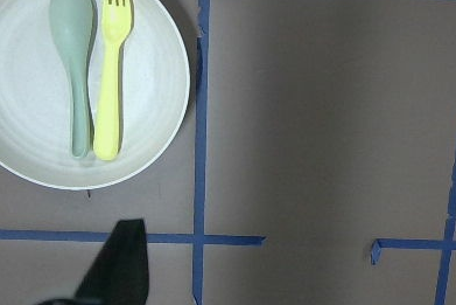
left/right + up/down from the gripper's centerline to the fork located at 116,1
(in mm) 144 millimeters left, 56 millimeters up.
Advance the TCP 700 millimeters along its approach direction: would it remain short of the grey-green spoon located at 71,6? No.
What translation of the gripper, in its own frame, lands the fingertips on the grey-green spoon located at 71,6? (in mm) 180 millimeters left, 53 millimeters up, 298 millimeters forward.
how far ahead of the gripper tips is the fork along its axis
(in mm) Around 300 millimeters.
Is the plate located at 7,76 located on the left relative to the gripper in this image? Yes.
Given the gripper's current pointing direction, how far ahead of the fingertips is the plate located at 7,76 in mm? Around 309 millimeters.
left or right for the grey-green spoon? Left.
